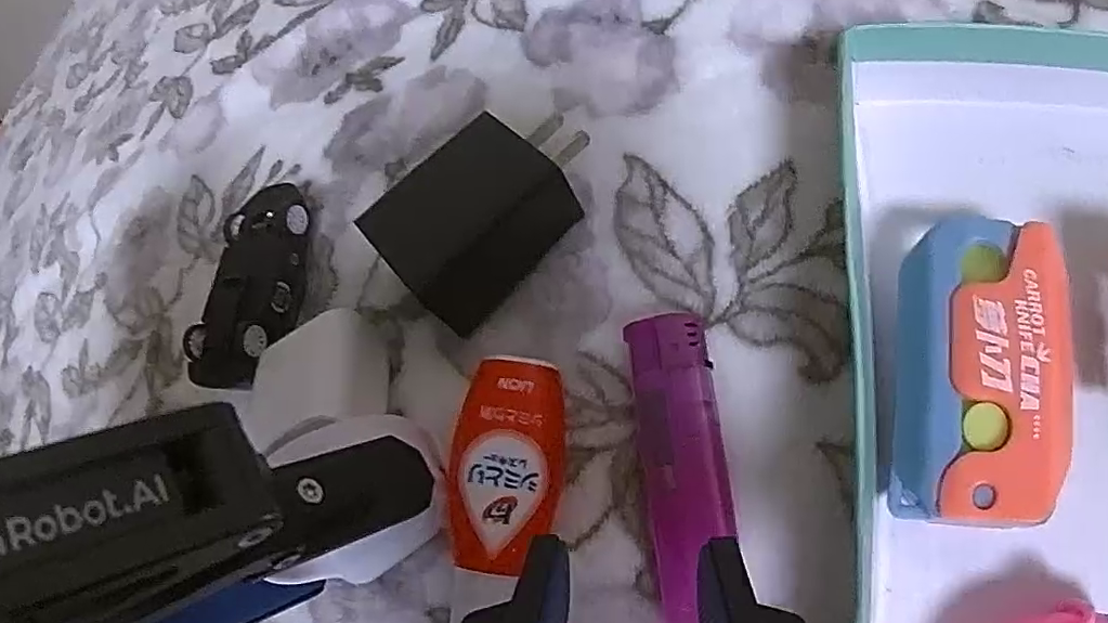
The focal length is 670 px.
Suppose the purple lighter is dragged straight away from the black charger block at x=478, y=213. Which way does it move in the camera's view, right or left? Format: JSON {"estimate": "right"}
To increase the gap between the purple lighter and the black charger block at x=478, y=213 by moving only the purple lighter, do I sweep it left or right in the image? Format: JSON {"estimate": "right"}
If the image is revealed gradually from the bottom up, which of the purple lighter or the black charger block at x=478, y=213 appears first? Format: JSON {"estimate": "the purple lighter"}
